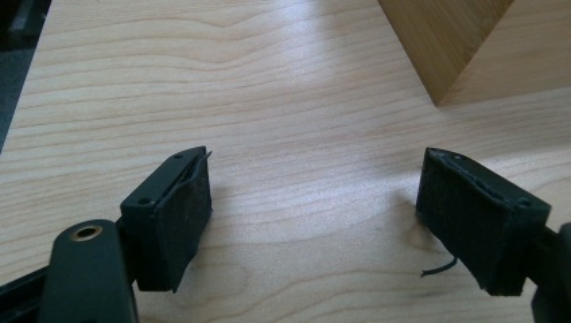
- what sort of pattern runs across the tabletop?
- wavy wood grain
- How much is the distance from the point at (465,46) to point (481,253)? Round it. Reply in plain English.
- From the point at (465,46) to point (481,253) it is 0.07 m.
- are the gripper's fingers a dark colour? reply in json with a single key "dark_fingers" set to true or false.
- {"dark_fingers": true}
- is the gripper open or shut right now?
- open
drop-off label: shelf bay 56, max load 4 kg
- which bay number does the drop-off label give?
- the label gives bay 56.
